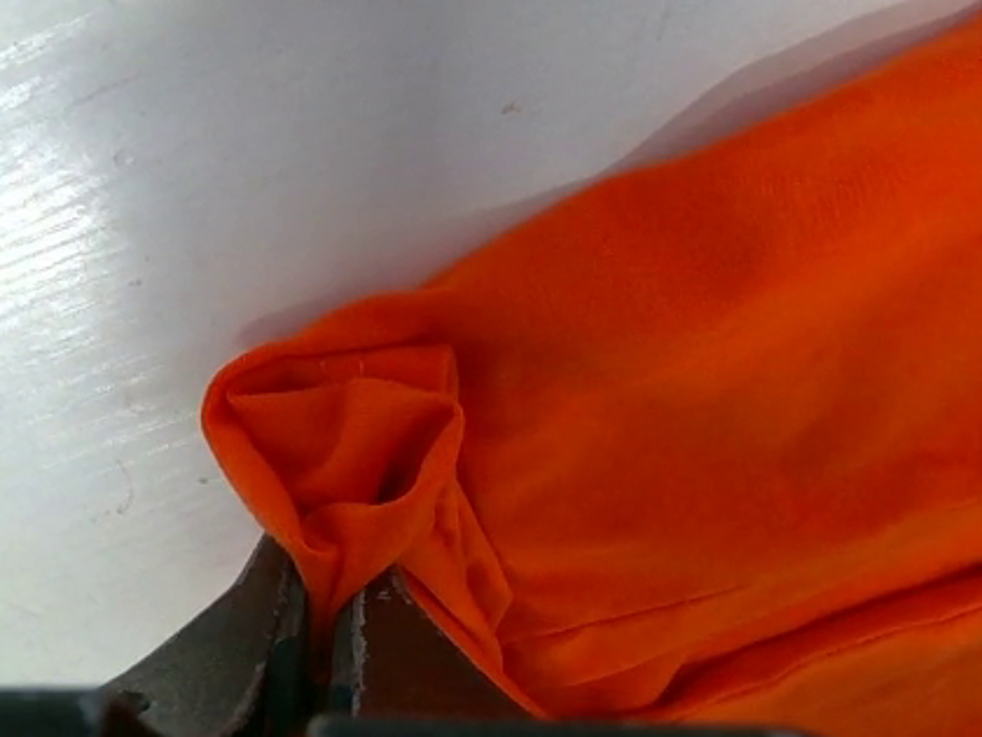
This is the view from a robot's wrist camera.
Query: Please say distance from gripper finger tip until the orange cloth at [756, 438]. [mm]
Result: approximately 75 millimeters
